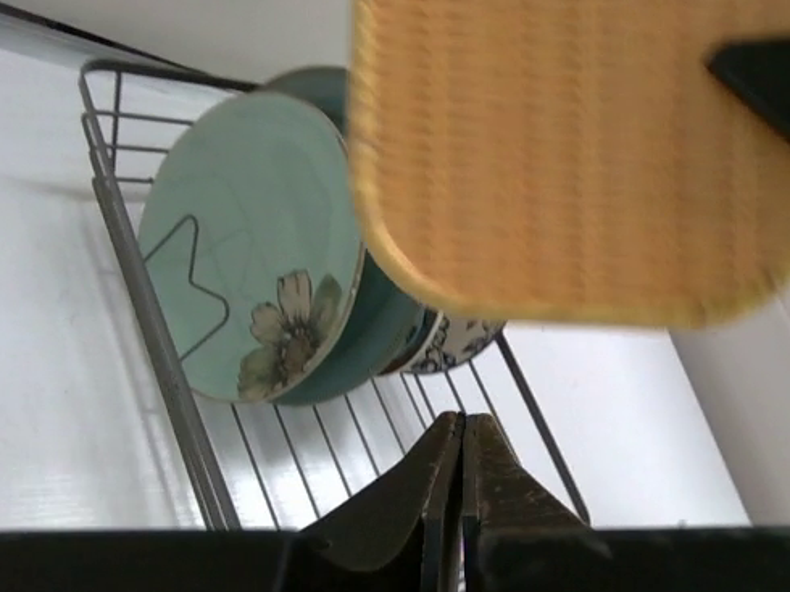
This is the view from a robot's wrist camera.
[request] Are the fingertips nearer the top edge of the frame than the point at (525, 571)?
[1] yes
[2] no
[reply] 1
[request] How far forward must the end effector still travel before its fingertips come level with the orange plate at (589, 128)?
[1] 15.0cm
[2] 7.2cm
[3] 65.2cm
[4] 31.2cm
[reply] 1
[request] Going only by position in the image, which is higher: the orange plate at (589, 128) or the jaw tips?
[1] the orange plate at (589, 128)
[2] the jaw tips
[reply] 1
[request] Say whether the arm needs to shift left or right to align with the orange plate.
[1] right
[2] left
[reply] 1
